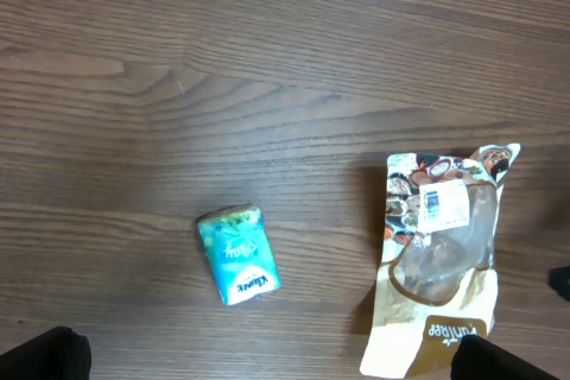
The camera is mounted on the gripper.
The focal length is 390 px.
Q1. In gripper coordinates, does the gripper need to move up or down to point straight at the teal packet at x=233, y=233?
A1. It's down.

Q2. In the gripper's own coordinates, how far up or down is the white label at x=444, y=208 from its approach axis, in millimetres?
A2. Go 61 millimetres down.

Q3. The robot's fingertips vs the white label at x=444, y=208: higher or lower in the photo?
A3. The robot's fingertips are lower in the photo.

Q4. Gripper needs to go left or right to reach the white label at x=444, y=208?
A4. Right, judging by the image.

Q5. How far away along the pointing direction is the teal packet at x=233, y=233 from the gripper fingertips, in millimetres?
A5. The teal packet at x=233, y=233 is 201 millimetres ahead.

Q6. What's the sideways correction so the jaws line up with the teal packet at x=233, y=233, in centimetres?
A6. My estimate is 2.8 centimetres left.

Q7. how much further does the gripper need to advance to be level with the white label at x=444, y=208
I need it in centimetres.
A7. Roughly 21.4 centimetres.

